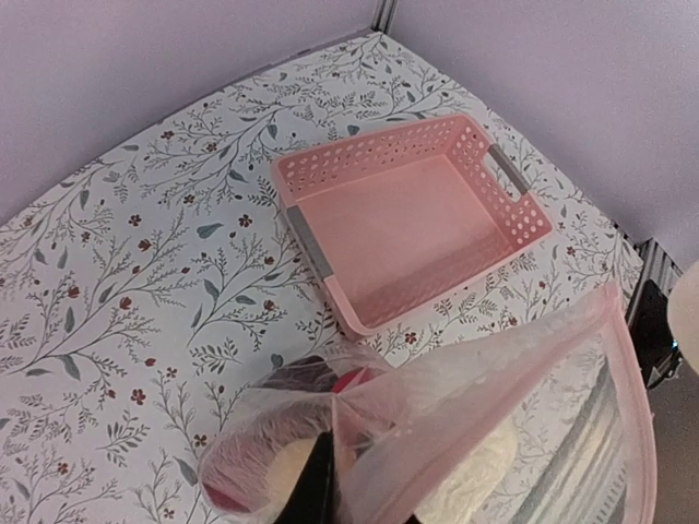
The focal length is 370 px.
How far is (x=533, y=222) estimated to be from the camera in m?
0.436

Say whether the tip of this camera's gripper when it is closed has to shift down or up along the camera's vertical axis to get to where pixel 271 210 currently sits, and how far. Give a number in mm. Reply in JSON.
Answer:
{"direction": "up", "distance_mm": 110}

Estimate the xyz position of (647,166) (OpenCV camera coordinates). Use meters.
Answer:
(0.541, -0.163, 0.504)

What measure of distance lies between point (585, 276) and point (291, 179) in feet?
1.490

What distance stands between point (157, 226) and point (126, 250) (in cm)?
4.9

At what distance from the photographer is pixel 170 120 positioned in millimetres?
490

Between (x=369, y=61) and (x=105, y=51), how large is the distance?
456mm

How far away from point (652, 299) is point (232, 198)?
0.690 m

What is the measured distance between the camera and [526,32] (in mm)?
524

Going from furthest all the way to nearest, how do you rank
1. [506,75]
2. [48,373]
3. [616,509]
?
[506,75]
[616,509]
[48,373]

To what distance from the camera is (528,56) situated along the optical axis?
553 mm

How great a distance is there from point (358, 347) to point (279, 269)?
0.125 m

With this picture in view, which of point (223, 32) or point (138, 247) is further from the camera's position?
point (223, 32)

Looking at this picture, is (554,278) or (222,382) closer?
(222,382)

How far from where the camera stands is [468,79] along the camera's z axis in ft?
2.207

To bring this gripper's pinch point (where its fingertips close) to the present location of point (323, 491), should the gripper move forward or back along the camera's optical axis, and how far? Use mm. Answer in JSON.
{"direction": "back", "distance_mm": 28}

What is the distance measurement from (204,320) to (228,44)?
0.416 m

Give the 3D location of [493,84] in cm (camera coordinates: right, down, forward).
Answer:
(28.9, -34.0, 64.1)

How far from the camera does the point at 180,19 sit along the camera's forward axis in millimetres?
397

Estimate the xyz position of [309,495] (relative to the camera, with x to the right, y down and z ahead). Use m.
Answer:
(-0.007, 0.048, 0.064)

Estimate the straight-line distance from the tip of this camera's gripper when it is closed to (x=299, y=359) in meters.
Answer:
0.287

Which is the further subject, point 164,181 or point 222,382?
point 164,181

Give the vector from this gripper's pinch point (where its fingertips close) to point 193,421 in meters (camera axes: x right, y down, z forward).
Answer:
(-0.152, 0.112, 0.232)

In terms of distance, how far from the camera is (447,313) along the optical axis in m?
0.426

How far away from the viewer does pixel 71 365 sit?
321mm

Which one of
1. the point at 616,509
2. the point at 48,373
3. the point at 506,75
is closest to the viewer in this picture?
the point at 48,373

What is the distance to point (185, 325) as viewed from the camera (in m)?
0.368
